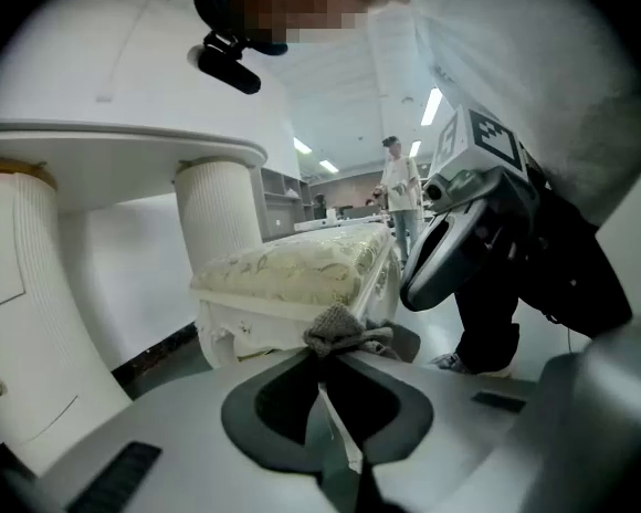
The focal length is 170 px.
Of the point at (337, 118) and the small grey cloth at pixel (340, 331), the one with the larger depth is the point at (337, 118).
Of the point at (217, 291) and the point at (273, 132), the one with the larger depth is the point at (273, 132).
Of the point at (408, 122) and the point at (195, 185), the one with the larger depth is the point at (408, 122).
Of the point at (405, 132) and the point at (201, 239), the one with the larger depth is the point at (405, 132).
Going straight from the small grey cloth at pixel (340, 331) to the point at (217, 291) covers 15.0 cm.
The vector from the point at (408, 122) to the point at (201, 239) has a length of 409.9 cm.
